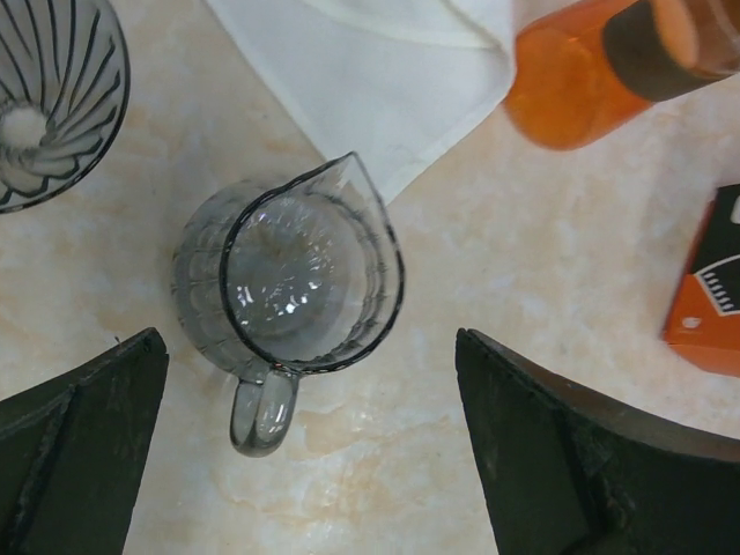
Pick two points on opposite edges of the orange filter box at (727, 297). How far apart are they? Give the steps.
Real size ~ 14.0 cm
Edges: (727, 186), (727, 374)
Size in pixels = 374 - 186 = 188 px
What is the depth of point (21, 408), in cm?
8.7
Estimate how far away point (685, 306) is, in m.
0.36
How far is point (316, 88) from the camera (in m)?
0.29
